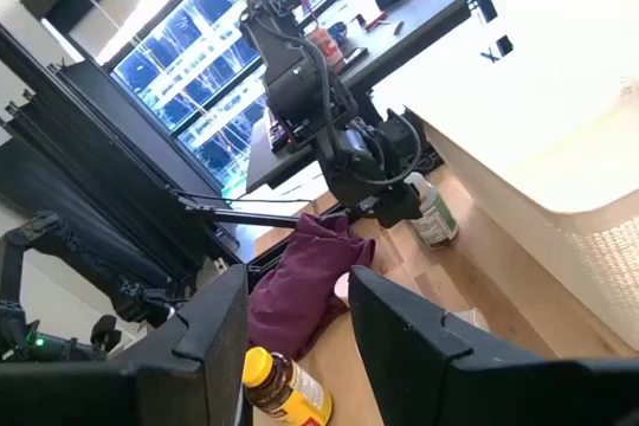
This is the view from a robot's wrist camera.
range to the small bottle at (285, 392) from gripper tips	412 millimeters
